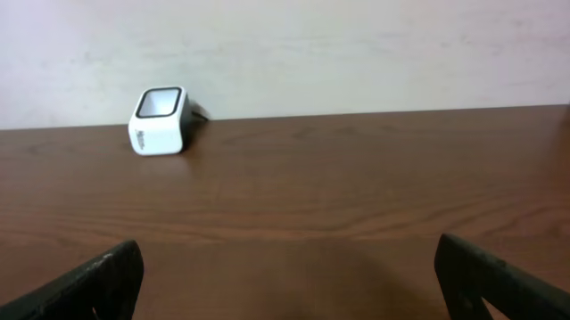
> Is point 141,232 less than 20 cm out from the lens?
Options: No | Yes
No
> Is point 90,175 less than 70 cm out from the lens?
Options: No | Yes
Yes
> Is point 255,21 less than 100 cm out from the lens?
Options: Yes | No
Yes
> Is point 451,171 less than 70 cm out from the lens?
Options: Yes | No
Yes
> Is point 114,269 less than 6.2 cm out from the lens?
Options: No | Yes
No
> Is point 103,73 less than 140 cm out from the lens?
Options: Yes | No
Yes
